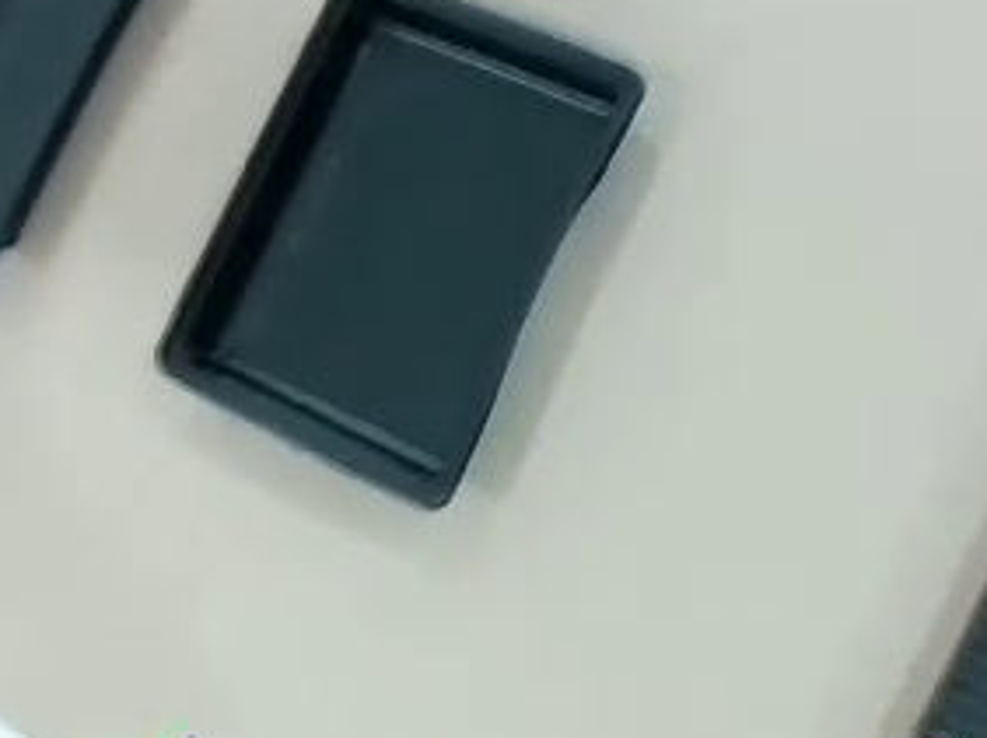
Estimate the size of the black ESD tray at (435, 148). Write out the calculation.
Real size ≈ 18.6 cm
Edge pixels: (295, 441), (497, 18)
Size in the image = √((497 - 295)² + (441 - 18)²) = 469 px
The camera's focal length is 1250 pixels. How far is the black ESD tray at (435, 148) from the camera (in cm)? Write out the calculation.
Depth = focal length × real size / size in the image = 1250 × 18.6 / 469 = 49.6 cm
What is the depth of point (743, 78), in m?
0.486
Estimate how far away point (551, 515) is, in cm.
49.3
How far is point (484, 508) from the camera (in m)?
0.500
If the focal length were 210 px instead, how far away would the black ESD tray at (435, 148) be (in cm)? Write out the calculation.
Depth = focal length × real size / size in the image = 210 × 18.6 / 469 = 8.3 cm
